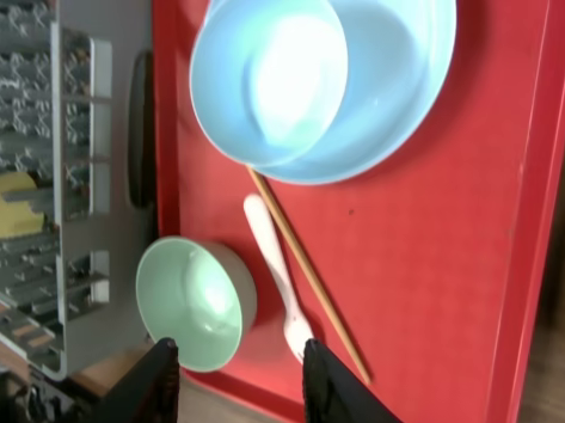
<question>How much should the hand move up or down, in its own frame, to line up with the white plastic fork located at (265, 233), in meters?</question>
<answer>down: 0.077 m</answer>
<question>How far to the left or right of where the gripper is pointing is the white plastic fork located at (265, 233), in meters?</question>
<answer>right: 0.020 m</answer>
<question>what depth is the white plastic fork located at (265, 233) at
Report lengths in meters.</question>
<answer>0.321 m</answer>
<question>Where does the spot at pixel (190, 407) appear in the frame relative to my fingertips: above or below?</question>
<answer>below</answer>
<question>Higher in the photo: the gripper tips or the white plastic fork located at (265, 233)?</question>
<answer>the white plastic fork located at (265, 233)</answer>
